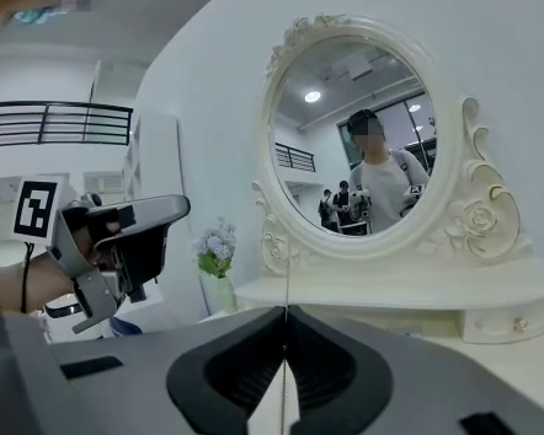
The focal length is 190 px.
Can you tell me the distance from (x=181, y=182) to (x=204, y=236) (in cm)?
68.1

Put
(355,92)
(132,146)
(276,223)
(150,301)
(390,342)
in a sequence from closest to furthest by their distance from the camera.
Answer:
(390,342), (355,92), (276,223), (150,301), (132,146)

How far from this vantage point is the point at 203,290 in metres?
1.07

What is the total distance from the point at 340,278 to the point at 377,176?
10.43 inches

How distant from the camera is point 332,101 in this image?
0.43 meters

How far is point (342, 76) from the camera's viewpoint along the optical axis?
0.40 meters

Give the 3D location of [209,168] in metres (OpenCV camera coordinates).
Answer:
(-0.295, -0.228, 0.850)

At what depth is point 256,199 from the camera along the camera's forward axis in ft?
1.98

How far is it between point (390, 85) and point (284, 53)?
339 millimetres

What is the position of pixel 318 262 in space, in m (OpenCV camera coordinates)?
(0.124, 0.123, 0.486)

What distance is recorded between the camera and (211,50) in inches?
32.42

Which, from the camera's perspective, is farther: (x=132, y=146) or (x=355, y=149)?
(x=132, y=146)

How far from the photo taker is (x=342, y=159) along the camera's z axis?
1.414ft

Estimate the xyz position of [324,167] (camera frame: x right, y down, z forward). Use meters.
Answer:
(0.137, -0.133, 0.469)

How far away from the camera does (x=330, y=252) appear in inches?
17.48

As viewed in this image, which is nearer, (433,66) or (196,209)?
(433,66)

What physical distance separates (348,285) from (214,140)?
0.79 metres

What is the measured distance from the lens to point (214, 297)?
1007mm

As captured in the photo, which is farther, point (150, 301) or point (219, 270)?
point (150, 301)

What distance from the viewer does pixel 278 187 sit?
559 mm

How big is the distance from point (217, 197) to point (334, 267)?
0.59 m

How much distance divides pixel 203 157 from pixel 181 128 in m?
0.41

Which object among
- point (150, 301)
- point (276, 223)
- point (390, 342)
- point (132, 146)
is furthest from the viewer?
point (132, 146)
